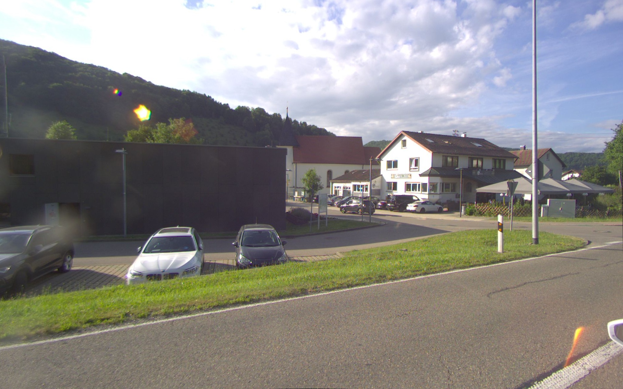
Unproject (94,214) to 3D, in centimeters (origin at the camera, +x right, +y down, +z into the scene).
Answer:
(-1367, 106, 1989)

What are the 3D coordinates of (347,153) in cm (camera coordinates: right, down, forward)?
(764, -946, 7288)

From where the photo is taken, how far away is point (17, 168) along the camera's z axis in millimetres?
21068

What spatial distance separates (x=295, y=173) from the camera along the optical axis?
71077 millimetres

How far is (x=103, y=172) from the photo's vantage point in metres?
19.8

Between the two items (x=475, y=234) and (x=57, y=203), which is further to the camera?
(x=57, y=203)

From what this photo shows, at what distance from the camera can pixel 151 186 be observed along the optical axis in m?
20.6

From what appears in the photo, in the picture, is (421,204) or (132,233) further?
(421,204)

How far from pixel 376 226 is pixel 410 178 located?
22.8 meters

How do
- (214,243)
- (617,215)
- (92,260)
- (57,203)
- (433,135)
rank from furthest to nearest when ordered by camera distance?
(433,135) → (617,215) → (57,203) → (214,243) → (92,260)

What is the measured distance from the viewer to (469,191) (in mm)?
41474

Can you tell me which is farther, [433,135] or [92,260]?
[433,135]

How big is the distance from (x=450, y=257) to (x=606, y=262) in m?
3.69

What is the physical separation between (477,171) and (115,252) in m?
40.6

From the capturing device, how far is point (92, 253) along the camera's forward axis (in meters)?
13.8

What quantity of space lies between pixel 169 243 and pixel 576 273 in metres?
11.5

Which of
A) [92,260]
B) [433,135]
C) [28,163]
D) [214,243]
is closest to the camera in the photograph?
[92,260]

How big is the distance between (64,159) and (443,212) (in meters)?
32.0

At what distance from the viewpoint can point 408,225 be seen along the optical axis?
21500 mm

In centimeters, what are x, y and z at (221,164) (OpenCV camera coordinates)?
(-626, -213, 2161)

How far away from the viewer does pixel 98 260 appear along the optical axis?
1246cm

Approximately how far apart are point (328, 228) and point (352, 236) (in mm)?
3223

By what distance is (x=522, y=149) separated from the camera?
186 feet
